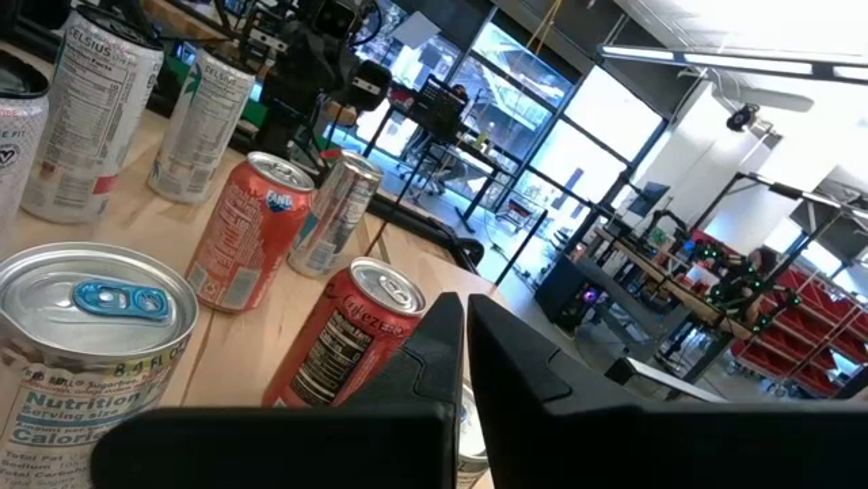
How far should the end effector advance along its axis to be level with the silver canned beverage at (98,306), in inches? About 2.0 in.
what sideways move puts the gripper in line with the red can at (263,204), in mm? 133 mm to the left.
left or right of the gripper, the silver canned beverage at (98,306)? Left.
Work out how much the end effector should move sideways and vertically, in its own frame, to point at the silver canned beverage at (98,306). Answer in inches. 5.4 in to the left / 1.0 in down.
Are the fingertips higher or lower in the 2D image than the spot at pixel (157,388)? Higher.
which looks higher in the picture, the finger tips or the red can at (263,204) The red can at (263,204).
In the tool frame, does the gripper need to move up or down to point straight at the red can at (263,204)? Down.
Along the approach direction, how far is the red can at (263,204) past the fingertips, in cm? About 21.4 cm.
